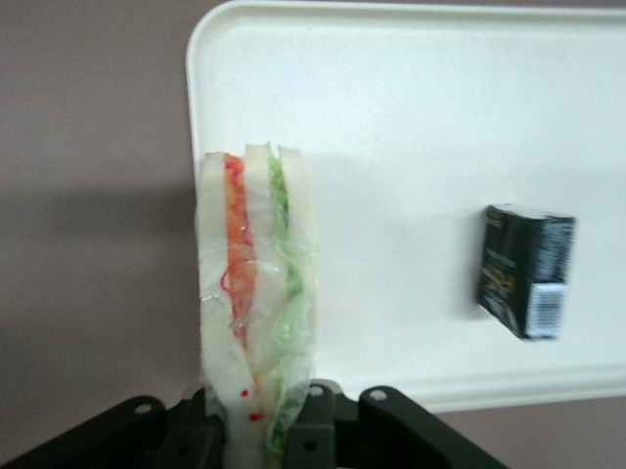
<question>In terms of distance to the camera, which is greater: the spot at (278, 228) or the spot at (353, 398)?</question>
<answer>spot at (353, 398)</answer>
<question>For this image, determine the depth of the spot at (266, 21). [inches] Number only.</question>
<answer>8.7</answer>
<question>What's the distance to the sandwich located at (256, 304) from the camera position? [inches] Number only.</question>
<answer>4.2</answer>
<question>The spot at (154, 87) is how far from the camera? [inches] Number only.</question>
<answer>8.9</answer>
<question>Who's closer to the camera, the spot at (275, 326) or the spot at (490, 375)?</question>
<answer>spot at (275, 326)</answer>
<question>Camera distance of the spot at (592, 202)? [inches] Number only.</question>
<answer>10.5</answer>
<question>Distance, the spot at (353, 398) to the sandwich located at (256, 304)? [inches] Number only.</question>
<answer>8.2</answer>
